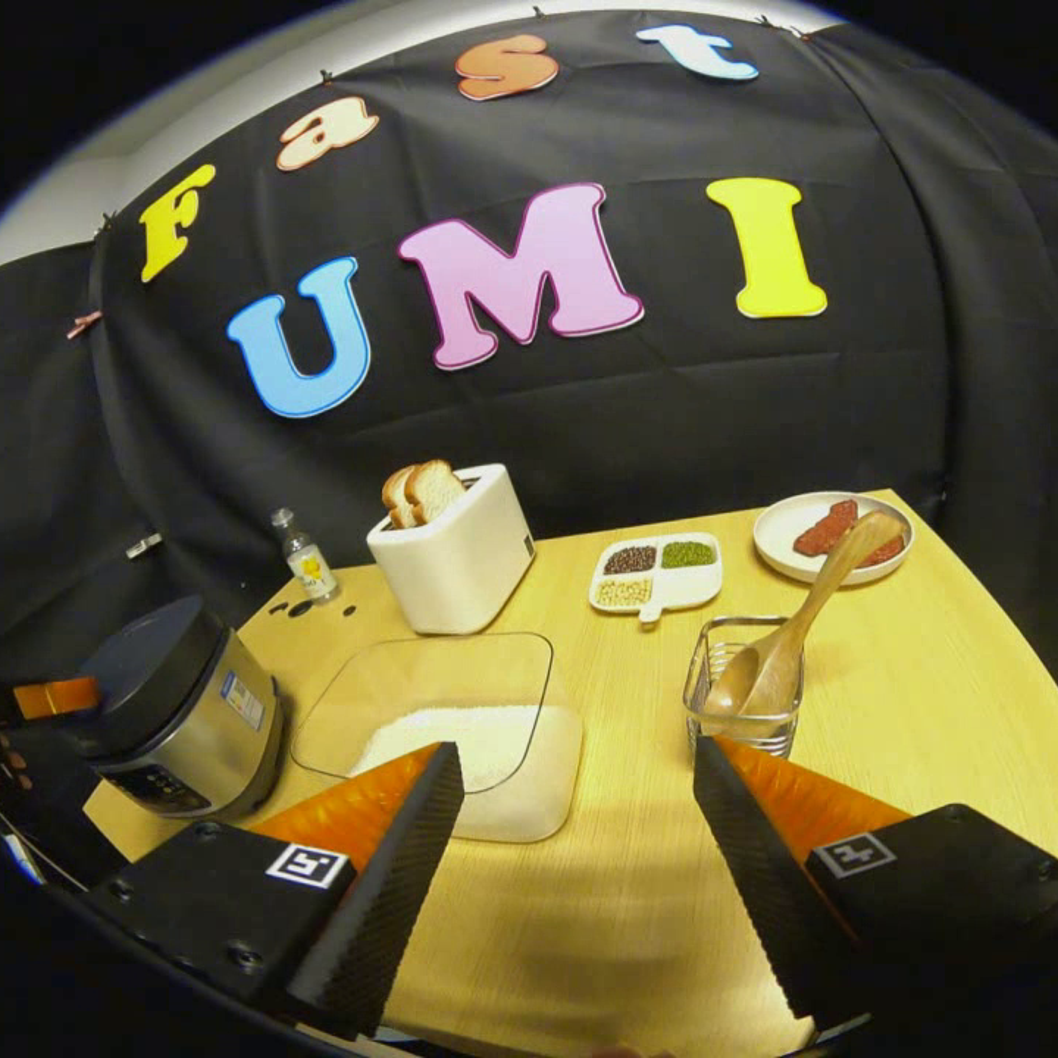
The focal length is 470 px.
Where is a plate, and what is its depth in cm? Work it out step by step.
Position in the image: (682, 585)
Opposite edges: (588, 587), (722, 571)
Span in the image = sqrt((722 - 588)^2 + (587 - 571)^2) = 135 px
Actual span ≈ 17.1 cm
Depth = focal length * actual span / span in the image = 470 * 17.1 / 135 = 59.5 cm
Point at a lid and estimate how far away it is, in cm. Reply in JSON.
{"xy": [422, 692], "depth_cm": 45.0}
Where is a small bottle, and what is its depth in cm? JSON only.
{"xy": [297, 545], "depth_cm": 74.1}
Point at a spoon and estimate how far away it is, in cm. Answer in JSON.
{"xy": [754, 688], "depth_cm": 30.3}
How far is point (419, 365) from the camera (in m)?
0.75
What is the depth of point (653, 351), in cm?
71.7
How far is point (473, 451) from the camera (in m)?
0.82
